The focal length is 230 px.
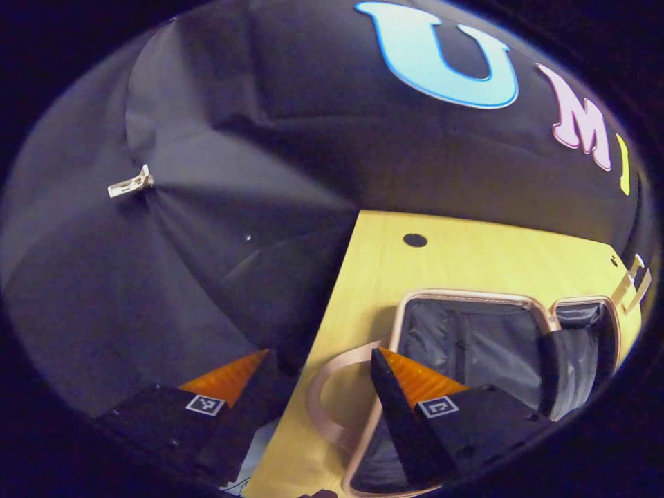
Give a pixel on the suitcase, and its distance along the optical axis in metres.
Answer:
(492, 346), 0.192 metres

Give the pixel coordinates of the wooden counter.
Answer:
(472,256)

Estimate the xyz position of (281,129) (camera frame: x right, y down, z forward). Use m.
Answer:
(-0.099, -0.268, 0.377)

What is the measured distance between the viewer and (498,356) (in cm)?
17.9

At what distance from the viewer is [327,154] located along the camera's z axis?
0.43 m

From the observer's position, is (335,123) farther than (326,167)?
No

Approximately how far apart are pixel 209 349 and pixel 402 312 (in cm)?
39.9

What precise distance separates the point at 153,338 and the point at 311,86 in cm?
59.7

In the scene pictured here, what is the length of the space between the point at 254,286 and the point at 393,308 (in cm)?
33.1

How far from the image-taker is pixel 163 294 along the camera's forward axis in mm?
329

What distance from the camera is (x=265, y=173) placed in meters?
0.44

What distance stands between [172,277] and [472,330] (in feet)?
1.64

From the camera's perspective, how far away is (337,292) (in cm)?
35.5

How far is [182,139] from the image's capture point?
316mm

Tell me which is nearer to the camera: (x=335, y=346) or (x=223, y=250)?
(x=335, y=346)

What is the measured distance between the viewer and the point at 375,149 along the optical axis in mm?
403

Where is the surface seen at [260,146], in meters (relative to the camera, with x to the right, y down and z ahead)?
(-0.148, -0.241, 0.404)

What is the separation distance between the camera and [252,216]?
1.525 feet

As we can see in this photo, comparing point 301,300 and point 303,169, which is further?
point 301,300
